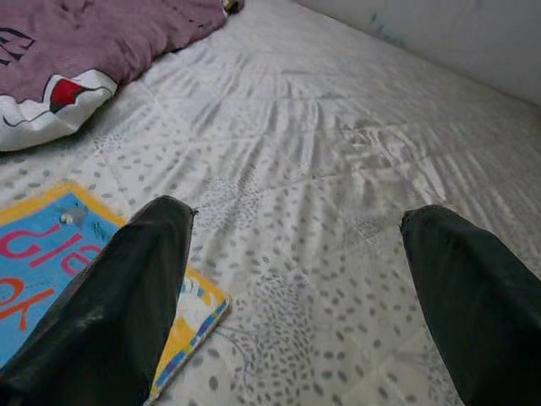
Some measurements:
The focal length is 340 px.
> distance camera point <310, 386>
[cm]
22.2cm
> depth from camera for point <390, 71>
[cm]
92.4cm
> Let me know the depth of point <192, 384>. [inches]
7.9in
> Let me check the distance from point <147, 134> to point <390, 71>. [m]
0.772m
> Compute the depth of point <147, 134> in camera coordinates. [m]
0.361m
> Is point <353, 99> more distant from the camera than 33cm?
Yes
